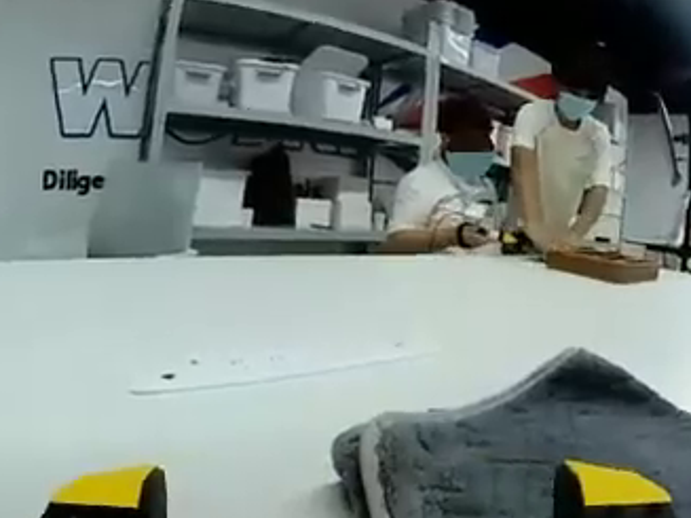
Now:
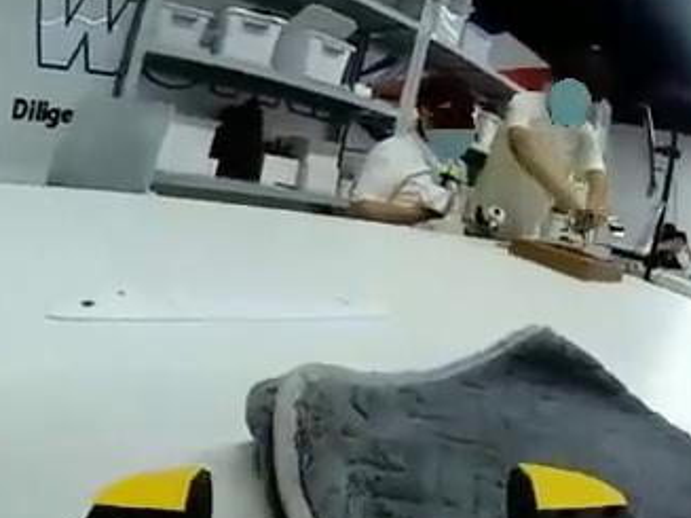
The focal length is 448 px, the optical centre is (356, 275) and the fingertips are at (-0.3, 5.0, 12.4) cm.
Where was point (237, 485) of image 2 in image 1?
[331, 517]
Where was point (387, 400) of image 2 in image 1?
[447, 435]
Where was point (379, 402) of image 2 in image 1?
[440, 437]
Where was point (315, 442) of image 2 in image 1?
[394, 476]
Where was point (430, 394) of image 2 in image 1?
[482, 424]
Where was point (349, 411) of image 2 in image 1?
[417, 447]
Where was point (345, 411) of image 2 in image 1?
[414, 448]
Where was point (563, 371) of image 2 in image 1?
[597, 386]
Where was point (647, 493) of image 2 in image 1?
[677, 486]
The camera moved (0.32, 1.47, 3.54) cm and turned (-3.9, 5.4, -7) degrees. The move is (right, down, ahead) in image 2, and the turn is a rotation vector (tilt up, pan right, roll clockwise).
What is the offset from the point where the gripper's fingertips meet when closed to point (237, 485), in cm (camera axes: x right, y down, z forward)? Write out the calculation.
In image 1: (331, 517)
Lens distortion: too large to triangulate
Depth by eye ≈ 15.4 cm
Right of the camera ≈ -4.6 cm
Down from the camera ≈ 8.1 cm
Offset = (right, down, depth) - fingertips = (-4.6, 8.1, 15.4) - (-0.3, 5.0, 12.4) = (-4.3, 3.1, 3.0) cm
Between the fingers? no
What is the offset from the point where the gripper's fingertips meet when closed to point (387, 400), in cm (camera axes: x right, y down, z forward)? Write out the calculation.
In image 1: (447, 435)
Lens distortion: small
Without the rotation = (447, 435) rotated by (3.9, -5.4, 7) degrees = (385, 407)
Shift in y = 407 - 400 = 7 px, too small to triangulate
Depth by eye ≈ 19.3 cm
Right of the camera ≈ 1.4 cm
Down from the camera ≈ 5.6 cm
Offset = (right, down, depth) - fingertips = (1.4, 5.6, 19.3) - (-0.3, 5.0, 12.4) = (1.7, 0.6, 6.9) cm
Between the fingers? no
